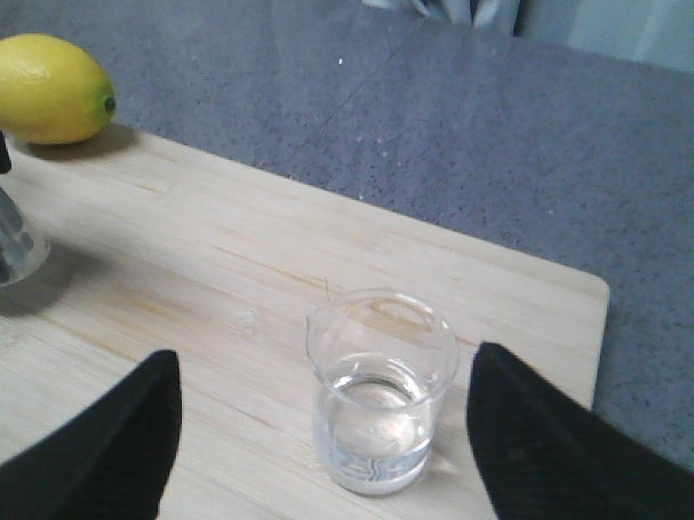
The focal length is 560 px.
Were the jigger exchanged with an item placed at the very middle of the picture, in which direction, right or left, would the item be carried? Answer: left
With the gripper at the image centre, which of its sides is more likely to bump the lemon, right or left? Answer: left
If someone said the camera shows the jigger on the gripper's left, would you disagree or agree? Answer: agree
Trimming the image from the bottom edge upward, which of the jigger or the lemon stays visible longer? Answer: the lemon
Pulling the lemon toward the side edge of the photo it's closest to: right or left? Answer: left
